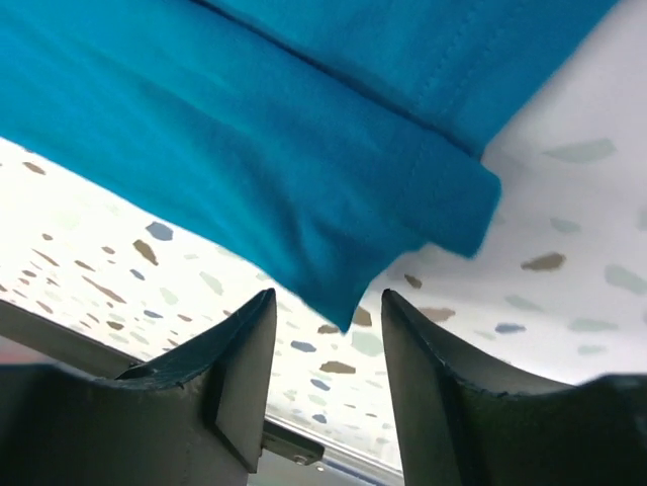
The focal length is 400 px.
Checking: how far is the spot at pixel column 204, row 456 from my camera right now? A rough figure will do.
7 centimetres
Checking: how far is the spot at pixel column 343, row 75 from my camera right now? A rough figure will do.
10 centimetres
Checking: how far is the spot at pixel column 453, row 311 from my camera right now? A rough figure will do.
16 centimetres
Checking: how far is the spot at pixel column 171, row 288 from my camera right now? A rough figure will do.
22 centimetres
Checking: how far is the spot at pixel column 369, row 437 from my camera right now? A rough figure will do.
32 centimetres
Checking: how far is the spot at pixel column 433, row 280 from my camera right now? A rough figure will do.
15 centimetres
